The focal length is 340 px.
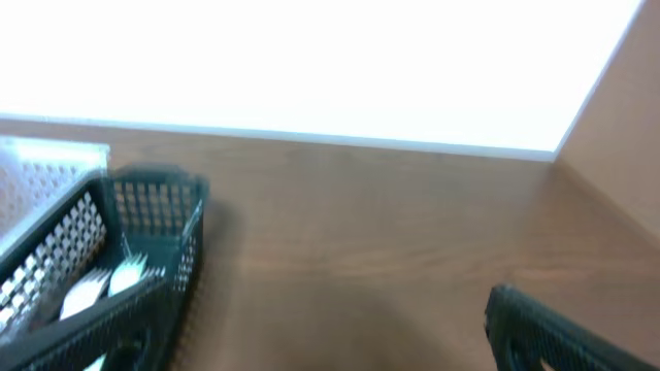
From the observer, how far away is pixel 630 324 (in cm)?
36.5

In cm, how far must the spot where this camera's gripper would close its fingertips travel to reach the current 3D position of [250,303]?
26.7

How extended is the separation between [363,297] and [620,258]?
374 mm

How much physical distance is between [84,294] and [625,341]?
0.54m

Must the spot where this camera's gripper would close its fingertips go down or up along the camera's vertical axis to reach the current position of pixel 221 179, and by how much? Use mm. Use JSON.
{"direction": "up", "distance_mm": 41}

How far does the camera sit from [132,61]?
0.57 meters

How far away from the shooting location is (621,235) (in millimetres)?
494

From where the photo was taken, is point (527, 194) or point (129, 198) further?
point (527, 194)

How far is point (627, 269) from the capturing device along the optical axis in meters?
0.43

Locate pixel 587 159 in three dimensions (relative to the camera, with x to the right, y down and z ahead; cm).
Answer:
(50.0, -4.8, 63.7)

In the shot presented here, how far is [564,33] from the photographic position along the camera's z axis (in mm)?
573

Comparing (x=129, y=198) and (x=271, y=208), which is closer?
(x=129, y=198)

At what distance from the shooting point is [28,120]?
0.59 metres

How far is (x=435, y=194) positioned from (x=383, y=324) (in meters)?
0.26

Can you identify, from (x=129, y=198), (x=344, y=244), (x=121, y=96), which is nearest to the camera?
(x=129, y=198)

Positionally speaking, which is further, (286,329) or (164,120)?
(164,120)

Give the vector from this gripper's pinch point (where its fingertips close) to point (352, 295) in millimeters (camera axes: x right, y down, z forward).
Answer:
(27, 84, 263)

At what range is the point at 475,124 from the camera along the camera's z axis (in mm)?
668

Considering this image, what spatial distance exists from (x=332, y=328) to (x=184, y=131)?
1.514 feet

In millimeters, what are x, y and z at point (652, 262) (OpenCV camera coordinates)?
(443, 107, 453)

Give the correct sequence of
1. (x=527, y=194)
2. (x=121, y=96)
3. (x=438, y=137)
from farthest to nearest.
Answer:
1. (x=438, y=137)
2. (x=121, y=96)
3. (x=527, y=194)

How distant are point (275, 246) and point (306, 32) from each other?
1.182ft

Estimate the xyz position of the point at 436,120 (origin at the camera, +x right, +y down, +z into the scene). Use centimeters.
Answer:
(21.7, -12.6, 66.0)

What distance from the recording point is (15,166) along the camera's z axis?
0.37 meters

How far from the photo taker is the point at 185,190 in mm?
362

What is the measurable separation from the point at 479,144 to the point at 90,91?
754mm

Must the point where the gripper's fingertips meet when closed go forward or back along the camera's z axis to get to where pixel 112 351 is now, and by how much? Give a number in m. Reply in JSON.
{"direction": "back", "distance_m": 0.022}
